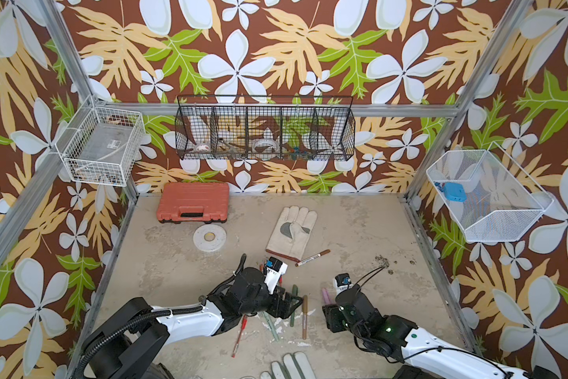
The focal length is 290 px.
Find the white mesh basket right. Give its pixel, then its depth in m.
(491, 199), 0.827 m
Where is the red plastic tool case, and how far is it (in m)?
(180, 202), 1.160 m
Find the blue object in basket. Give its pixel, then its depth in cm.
(453, 191), 87.2 cm
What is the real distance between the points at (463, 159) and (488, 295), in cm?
43.7
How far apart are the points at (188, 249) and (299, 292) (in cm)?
42.9
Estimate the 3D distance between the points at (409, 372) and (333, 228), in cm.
55.7
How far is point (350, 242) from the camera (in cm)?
108.0
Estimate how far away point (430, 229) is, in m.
1.133
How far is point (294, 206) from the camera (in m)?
1.171
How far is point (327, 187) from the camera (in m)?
1.245
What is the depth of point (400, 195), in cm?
126.5
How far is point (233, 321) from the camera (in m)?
0.658
